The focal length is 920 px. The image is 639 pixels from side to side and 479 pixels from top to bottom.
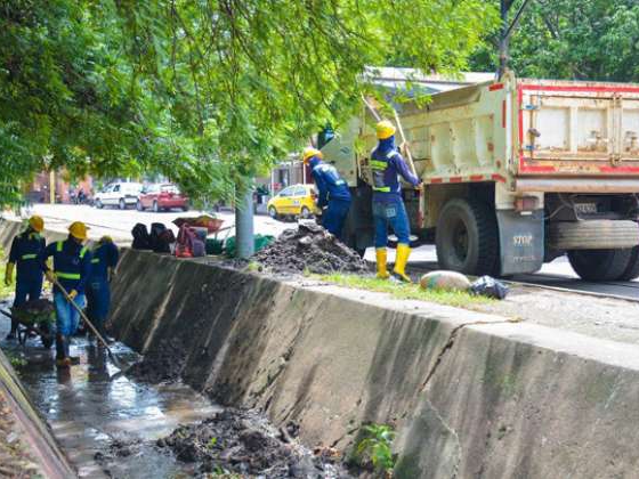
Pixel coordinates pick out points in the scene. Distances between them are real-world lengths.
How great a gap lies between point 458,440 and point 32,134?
5603 millimetres

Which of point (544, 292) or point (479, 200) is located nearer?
point (544, 292)

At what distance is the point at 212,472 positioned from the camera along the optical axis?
6.38 m

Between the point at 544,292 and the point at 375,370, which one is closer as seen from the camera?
the point at 375,370

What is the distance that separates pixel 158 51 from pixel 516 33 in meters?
23.4

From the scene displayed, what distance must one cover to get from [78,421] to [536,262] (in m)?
5.70

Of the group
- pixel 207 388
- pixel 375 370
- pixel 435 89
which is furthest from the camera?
pixel 435 89

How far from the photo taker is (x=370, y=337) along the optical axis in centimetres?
659

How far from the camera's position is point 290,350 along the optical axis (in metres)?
7.74

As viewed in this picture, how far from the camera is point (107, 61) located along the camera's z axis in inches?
342

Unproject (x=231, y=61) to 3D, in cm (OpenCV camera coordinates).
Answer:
(-66, -133, 687)

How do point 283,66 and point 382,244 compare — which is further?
point 382,244

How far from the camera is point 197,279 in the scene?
10.9 m

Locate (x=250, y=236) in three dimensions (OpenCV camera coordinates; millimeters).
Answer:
(-852, -35, 11420)

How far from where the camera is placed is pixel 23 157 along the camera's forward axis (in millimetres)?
9711

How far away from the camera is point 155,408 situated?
8.78 m

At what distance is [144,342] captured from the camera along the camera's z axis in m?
11.7

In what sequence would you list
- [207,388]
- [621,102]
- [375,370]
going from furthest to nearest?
[621,102] → [207,388] → [375,370]

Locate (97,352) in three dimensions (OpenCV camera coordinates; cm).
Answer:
(-288, 147, 1203)

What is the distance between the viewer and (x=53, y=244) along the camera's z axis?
11484 millimetres

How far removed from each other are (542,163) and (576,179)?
1.63ft

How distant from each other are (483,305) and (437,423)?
6.57 ft

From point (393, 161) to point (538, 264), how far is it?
2392 millimetres
